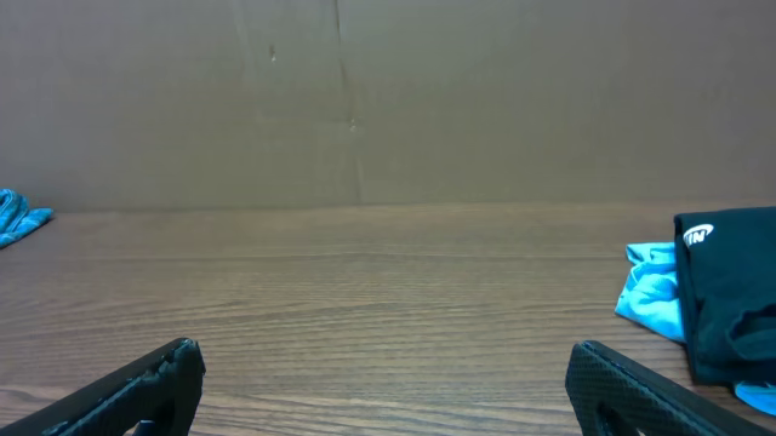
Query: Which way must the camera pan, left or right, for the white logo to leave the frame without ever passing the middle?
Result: left
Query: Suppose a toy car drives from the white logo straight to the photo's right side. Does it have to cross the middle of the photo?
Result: no
